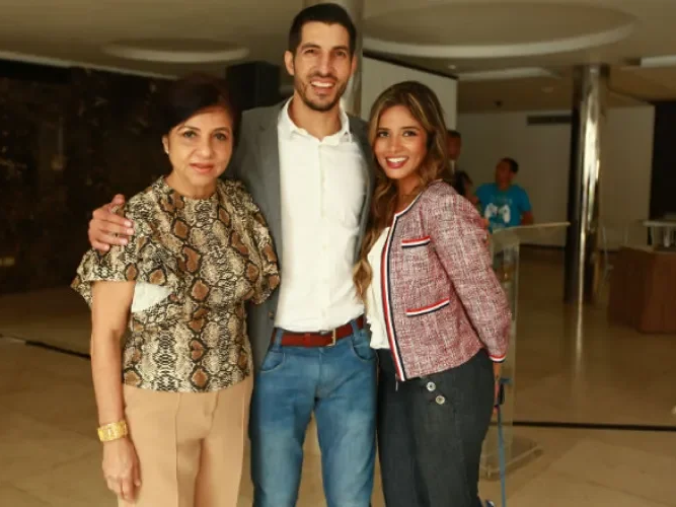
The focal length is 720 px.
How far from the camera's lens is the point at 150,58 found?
844 cm

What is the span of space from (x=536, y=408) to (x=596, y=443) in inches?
24.0

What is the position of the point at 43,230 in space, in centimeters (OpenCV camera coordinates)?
(-374, -29, 907)

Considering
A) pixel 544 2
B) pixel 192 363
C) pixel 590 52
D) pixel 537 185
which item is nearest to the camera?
pixel 192 363

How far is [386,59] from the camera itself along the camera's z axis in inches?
283

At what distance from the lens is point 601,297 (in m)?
9.02

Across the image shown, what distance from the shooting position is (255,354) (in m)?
1.93

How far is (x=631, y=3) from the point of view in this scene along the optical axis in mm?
5474

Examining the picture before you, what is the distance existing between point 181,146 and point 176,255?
258 mm

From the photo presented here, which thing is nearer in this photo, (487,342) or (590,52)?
(487,342)

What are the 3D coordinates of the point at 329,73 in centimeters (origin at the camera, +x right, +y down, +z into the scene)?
(-2, -48, 190)

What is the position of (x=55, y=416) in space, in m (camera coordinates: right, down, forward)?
(-1.72, 0.99, 4.35)

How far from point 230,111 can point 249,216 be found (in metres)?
0.28

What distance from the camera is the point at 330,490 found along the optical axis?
2.06m

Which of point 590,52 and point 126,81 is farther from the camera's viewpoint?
point 126,81

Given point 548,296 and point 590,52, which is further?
point 548,296

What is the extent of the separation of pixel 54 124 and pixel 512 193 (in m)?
5.73

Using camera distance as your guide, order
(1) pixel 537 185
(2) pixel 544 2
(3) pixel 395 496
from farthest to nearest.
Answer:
1. (1) pixel 537 185
2. (2) pixel 544 2
3. (3) pixel 395 496

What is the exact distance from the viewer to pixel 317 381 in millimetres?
1952

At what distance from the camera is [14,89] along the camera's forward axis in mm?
8519

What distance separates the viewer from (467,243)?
182 cm

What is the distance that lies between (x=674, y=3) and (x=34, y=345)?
584 cm

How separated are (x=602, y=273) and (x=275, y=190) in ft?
28.6
